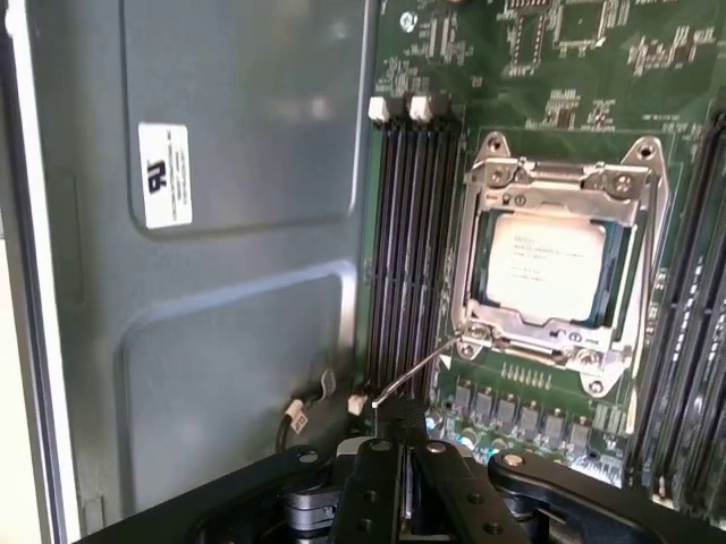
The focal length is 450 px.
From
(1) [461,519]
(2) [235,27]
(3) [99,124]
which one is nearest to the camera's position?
(1) [461,519]

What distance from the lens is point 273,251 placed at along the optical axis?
0.596 feet

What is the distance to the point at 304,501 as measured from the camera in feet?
0.340

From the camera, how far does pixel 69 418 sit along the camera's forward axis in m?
0.113

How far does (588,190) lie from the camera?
168 millimetres

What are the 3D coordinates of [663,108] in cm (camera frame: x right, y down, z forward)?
(10.6, -6.0, 15.7)

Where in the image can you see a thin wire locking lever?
[398,382]

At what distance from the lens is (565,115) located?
0.173 meters

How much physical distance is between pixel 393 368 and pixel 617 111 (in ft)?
0.496

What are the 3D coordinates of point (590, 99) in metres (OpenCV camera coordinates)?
(0.086, -0.067, 0.168)

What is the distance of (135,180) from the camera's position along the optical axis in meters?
0.127

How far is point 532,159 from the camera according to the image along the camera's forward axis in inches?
7.16

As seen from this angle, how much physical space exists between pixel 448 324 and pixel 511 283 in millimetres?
39

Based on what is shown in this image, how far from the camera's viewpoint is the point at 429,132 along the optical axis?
0.197 meters

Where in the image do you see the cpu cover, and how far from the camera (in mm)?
[558, 190], 173 mm

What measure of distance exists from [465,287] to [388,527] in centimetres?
13.7

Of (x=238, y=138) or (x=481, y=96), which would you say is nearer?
(x=238, y=138)

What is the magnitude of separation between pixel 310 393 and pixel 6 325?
138mm

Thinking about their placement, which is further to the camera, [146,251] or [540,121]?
[540,121]
